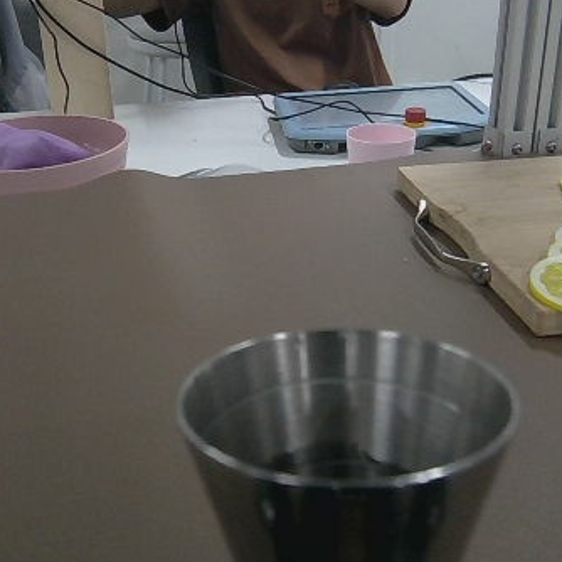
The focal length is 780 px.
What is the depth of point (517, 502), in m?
0.307
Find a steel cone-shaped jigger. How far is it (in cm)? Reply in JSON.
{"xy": [347, 448], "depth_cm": 18.1}
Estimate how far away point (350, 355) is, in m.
0.193
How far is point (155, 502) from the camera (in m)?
0.310
